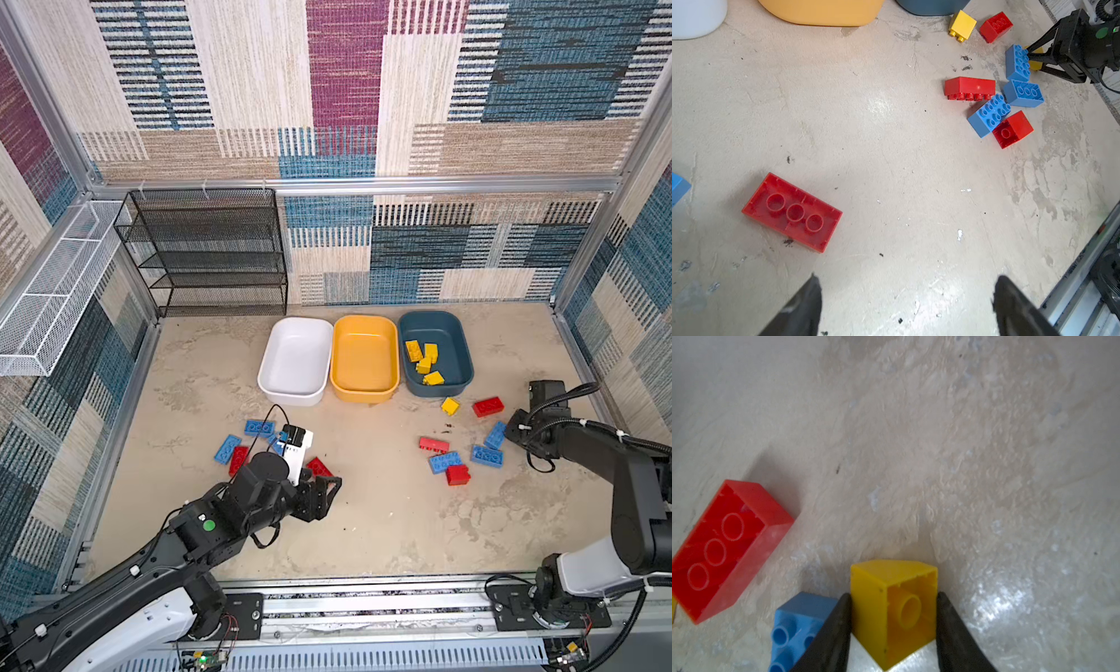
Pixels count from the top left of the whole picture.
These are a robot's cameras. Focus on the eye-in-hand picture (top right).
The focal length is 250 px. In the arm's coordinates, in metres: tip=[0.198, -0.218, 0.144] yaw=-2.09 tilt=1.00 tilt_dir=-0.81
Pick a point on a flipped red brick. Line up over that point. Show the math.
Flipped red brick: pixel (791, 211)
Spot straight below the gripper: (838, 284)
Error right in the picture ≈ -0.045 m
Error up in the picture ≈ 0.047 m
Picture right, in the arm's axes = (cos(yaw), sin(yaw)) = (cos(-2.09), sin(-2.09)) = (-0.496, -0.868)
Picture up, in the arm's axes = (-sin(yaw), cos(yaw)) = (0.868, -0.496)
Move = error right × picture right + error up × picture up = -0.045 × (-0.496, -0.868) + 0.047 × (0.868, -0.496) = (0.063, 0.016) m
Goal = tip + move = (0.198, -0.218) + (0.063, 0.016) = (0.261, -0.202) m
Length of the move = √(0.063² + 0.016²) = 0.065 m
Lined up before the move (within 0.02 m)? 0.065 ≥ 0.02, so no
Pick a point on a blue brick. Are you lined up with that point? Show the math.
Blue brick: pixel (1017, 61)
Spot straight below the gripper: (838, 284)
Error right in the picture ≈ 0.251 m
Error up in the picture ≈ 0.304 m
Picture right, in the arm's axes = (cos(yaw), sin(yaw)) = (cos(-2.09), sin(-2.09)) = (-0.496, -0.868)
Picture up, in the arm's axes = (-sin(yaw), cos(yaw)) = (0.868, -0.496)
Move = error right × picture right + error up × picture up = 0.251 × (-0.496, -0.868) + 0.304 × (0.868, -0.496) = (0.139, -0.369) m
Goal = tip + move = (0.198, -0.218) + (0.139, -0.369) = (0.337, -0.587) m
Length of the move = √(0.139² + (-0.369)²) = 0.394 m
Lined up (within 0.02 m)? 0.394 ≥ 0.02, so no
